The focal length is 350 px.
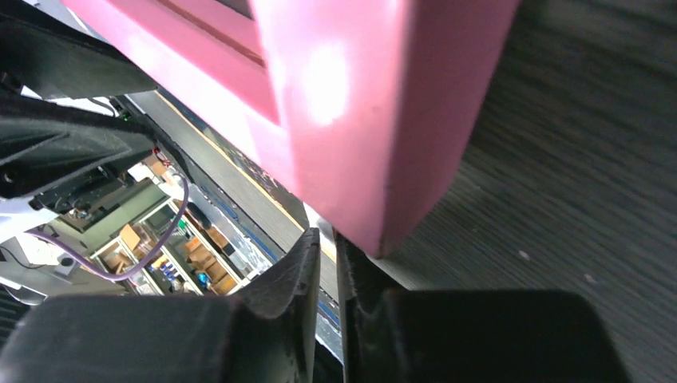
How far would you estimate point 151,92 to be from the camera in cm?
27.7

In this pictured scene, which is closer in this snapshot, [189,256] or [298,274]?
[298,274]

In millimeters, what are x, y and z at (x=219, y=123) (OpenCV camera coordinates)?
(-24, -15, 73)

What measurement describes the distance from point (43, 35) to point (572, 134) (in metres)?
0.208

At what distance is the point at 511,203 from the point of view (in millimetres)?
63

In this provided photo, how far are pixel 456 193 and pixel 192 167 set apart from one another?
38.4 cm

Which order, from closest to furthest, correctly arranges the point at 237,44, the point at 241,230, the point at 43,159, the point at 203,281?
the point at 237,44 < the point at 43,159 < the point at 241,230 < the point at 203,281

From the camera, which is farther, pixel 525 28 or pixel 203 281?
pixel 203 281

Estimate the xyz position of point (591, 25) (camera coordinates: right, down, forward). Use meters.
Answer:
(0.028, -0.018, 0.037)

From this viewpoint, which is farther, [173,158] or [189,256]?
[189,256]

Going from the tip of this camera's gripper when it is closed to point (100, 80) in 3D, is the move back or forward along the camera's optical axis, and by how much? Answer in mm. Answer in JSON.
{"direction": "forward", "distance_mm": 33}

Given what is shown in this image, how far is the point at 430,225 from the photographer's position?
3.56 inches

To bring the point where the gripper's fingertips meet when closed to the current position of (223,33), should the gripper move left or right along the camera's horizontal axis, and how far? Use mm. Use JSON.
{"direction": "left", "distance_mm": 19}

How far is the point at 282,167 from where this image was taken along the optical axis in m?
0.065

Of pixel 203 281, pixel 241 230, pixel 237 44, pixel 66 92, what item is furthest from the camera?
pixel 203 281

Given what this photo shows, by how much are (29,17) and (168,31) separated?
141 mm

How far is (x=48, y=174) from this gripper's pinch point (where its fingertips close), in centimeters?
14.6

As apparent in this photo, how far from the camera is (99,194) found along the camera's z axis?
420 millimetres

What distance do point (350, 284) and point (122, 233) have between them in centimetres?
452.9

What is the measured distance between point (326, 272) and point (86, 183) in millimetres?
334

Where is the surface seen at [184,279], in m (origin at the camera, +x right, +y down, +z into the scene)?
(-1.682, 0.939, 3.845)

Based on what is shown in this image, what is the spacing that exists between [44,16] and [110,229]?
15.103 feet

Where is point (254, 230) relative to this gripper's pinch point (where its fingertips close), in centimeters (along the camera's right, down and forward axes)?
(-8.3, 2.0, 22.0)

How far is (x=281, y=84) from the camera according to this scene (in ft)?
0.150

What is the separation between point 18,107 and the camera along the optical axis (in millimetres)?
137

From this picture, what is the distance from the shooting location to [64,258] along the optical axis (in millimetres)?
885

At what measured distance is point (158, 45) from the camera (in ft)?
0.230
